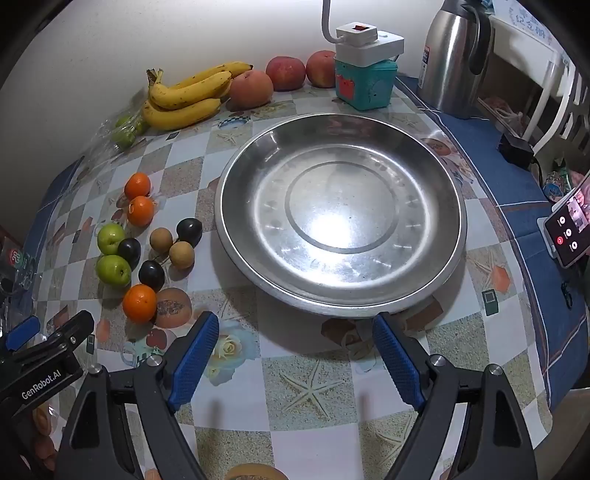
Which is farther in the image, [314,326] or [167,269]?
[167,269]

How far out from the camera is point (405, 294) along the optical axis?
0.14 m

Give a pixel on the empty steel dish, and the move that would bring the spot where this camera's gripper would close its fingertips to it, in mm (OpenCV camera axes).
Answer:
(448, 192), offset (152, -97, 50)

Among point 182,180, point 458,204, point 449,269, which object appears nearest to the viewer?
point 449,269

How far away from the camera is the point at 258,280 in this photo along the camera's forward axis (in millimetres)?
156

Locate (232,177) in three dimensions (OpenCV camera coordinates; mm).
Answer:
(-61, -76, 210)

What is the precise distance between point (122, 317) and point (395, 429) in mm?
279

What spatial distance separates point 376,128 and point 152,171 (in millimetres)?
317

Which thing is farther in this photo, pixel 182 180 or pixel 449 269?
pixel 182 180

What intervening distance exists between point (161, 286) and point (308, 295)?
0.479 feet

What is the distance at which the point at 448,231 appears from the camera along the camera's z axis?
0.17 metres

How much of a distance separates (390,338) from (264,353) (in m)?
0.11

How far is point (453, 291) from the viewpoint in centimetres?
16.6

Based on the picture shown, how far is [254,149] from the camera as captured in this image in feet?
0.74

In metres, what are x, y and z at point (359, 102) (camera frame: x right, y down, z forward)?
(0.100, -0.230, 0.278)

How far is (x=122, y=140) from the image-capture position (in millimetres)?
314

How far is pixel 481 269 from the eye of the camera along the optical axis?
0.555 feet

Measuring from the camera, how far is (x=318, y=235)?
0.20 metres
